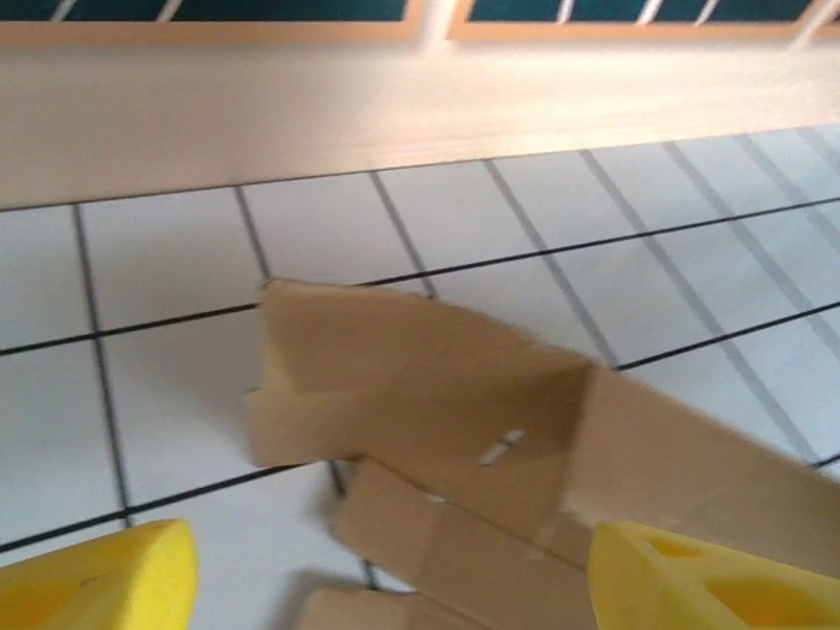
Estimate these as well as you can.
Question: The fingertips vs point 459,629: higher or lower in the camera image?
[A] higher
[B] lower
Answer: A

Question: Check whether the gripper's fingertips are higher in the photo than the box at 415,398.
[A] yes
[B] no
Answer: B

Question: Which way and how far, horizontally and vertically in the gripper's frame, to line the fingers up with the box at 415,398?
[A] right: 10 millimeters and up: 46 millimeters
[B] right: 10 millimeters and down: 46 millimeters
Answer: B

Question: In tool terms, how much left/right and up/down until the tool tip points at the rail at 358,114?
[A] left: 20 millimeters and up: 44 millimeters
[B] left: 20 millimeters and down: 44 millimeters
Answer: A

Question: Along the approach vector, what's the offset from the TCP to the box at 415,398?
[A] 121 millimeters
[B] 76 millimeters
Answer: A

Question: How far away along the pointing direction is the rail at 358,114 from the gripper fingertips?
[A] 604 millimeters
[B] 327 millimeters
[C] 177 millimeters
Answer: B

